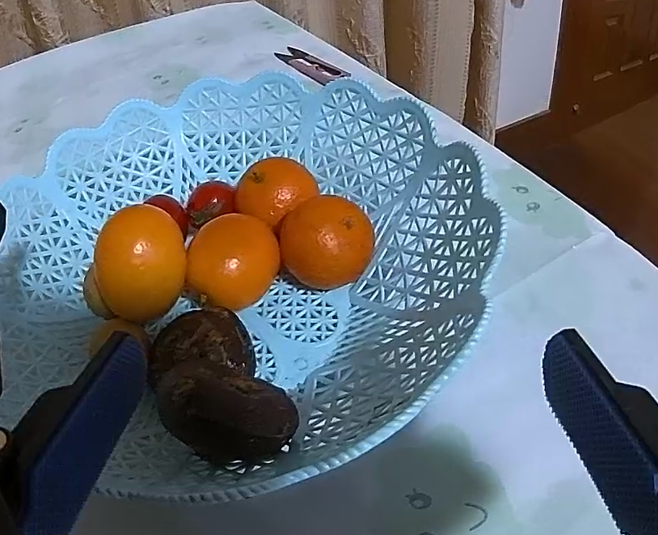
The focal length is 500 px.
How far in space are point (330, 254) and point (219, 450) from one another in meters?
0.090

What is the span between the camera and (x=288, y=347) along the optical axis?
0.192m

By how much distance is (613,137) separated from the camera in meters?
1.561

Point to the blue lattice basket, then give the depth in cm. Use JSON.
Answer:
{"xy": [402, 184], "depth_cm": 21.5}

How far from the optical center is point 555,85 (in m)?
1.342

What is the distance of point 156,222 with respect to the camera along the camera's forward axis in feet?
0.572

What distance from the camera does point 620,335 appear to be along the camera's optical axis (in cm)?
18.0

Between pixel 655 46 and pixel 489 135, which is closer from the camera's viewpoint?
pixel 489 135

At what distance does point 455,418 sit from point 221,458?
0.082 metres

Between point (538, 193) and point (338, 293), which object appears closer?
point (338, 293)

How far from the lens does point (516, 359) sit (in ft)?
0.589

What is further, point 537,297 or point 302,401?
point 537,297

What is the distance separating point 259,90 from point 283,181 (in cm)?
6.5

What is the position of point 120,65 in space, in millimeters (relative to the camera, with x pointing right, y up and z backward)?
(-200, 186, -414)

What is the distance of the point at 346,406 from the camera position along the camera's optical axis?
0.156 m

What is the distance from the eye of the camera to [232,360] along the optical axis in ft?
0.542

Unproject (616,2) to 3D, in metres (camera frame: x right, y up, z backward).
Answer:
(0.946, 0.830, -1.253)

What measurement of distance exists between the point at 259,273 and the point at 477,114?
3.061 feet
